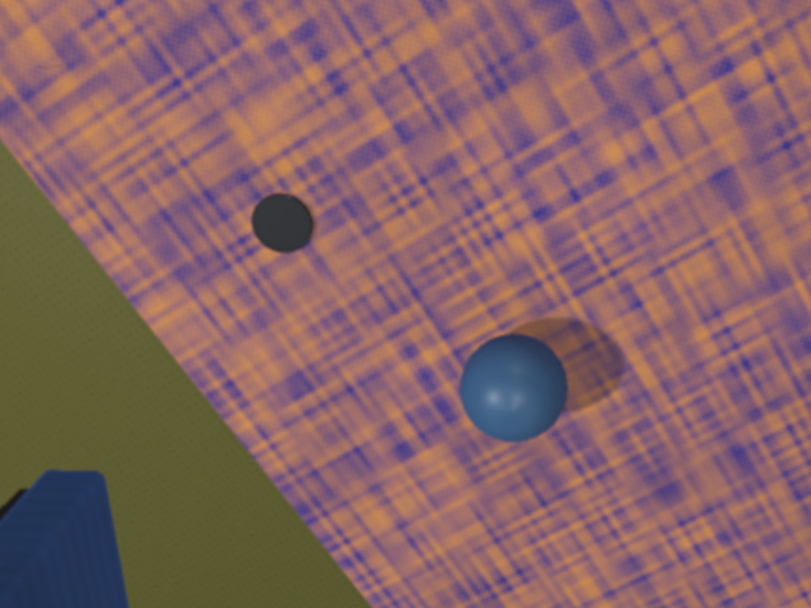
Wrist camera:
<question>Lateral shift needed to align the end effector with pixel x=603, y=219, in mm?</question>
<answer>right: 30mm</answer>
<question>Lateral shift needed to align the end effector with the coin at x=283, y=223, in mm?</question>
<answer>left: 87mm</answer>
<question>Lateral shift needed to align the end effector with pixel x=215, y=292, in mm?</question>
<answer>left: 116mm</answer>
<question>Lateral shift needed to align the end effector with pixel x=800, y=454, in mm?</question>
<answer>right: 112mm</answer>
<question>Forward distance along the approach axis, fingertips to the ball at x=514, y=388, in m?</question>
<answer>0.194m</answer>
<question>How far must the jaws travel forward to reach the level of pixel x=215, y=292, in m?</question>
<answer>0.236m</answer>
